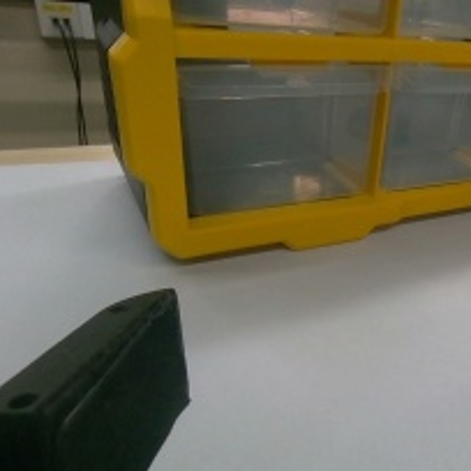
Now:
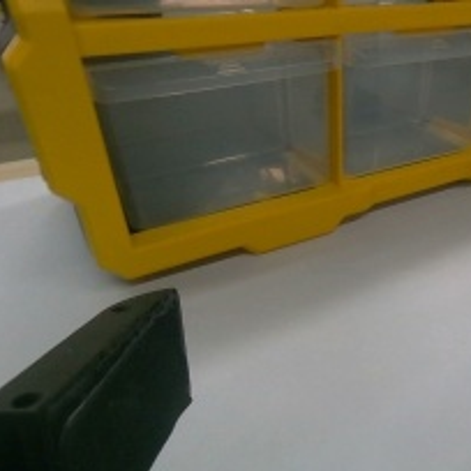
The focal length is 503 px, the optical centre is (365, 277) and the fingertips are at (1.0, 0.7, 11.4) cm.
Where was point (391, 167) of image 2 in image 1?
[421, 186]
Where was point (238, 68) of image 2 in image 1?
[303, 81]
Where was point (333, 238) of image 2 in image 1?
[362, 245]
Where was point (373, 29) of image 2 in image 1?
[419, 60]
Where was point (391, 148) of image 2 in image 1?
[421, 170]
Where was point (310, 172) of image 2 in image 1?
[347, 182]
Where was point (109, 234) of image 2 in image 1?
[171, 216]
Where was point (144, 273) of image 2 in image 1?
[195, 255]
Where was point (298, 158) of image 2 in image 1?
[337, 169]
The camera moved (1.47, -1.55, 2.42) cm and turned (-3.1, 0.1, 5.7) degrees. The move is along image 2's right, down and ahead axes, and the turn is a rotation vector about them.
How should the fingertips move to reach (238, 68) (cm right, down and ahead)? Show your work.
In image 1: (303, 81)
Lens distortion: small
Corrected for the turn = (303, 81) rotated by (3.1, -0.1, -5.7) degrees = (280, 56)
Parallax in x = 280 - 238 = 42 px
Pixels from centre = 280 - 365 = -85 px
Depth = (focal length × move right - pixels from centre × move ahead) / parallax = (503 × 1.47 - (-85) × 2.42) / 42 = (739.41 - (-205.7)) / 42 = 945.11 / 42 = 22.5 cm
Right of the camera = (x - centre x) × depth / focal length = (238 - 365) × 22.5 / 503 = -5.7 cm
Down from the camera = (y - centre y) × depth / focal length = (68 - 277) × 22.5 / 503 = -9.3 cm
Offset = (right, down, depth) - fingertips = (-5.7, -9.3, 22.5) - (1.0, 0.7, 11.4) = (-6.7, -10.0, 11.1) cm
Would the fingertips close on that exact spot? no
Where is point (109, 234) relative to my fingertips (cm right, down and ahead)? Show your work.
In image 1: (171, 216)
Lens distortion: small
Corrected for the turn = (171, 216) rotated by (3.1, -0.1, -5.7) degrees = (162, 208)
Parallax in x = 162 - 109 = 53 px
Pixels from centre = 162 - 365 = -203 px
Depth = (focal length × move right - pixels from centre × move ahead) / parallax = (503 × 1.47 - (-203) × 2.42) / 53 = (739.41 - (-491.26)) / 53 = 1230.67 / 53 = 23.2 cm
Right of the camera = (x - centre x) × depth / focal length = (109 - 365) × 23.2 / 503 = -11.8 cm
Down from the camera = (y - centre y) × depth / focal length = (234 - 277) × 23.2 / 503 = -2.0 cm
Offset = (right, down, depth) - fingertips = (-11.8, -2.0, 23.2) - (1.0, 0.7, 11.4) = (-12.8, -2.7, 11.8) cm
Would the fingertips close on that exact spot? no
